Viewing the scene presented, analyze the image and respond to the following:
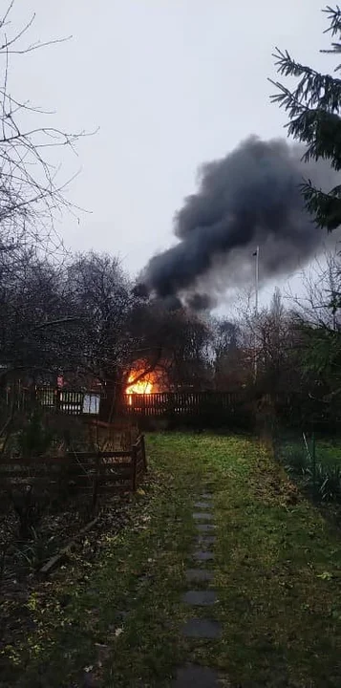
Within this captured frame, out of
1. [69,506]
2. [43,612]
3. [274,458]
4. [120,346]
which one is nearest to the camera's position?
[43,612]

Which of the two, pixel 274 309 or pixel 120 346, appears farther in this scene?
pixel 274 309

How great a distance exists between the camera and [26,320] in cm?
423

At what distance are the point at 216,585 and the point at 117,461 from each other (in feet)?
16.6

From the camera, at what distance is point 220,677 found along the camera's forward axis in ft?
11.6

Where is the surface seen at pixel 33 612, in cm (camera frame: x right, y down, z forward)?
(-112, 220, 454)

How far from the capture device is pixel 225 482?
11125 millimetres

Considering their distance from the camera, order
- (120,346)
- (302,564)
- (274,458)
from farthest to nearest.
(120,346), (274,458), (302,564)

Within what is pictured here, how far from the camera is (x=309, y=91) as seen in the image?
19.5 ft

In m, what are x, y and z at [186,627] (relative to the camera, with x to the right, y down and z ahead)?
(0.13, 2.20, 4.31)

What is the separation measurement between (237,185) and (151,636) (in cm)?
2202

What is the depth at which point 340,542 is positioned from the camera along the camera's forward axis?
275 inches

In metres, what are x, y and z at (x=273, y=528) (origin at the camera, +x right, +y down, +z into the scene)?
(1.40, 2.51, 7.50)

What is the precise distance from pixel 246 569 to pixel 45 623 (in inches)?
90.3

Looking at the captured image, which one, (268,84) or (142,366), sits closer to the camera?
(268,84)

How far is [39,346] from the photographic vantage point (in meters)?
4.24

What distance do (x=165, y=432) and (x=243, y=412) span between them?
3.04m

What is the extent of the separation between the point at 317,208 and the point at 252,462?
8854 mm

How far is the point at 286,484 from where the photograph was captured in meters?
10.8

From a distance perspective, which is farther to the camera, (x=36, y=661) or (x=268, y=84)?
(x=268, y=84)

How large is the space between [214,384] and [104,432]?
530 inches

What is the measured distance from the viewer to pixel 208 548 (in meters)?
6.52

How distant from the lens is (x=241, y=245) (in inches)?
1009
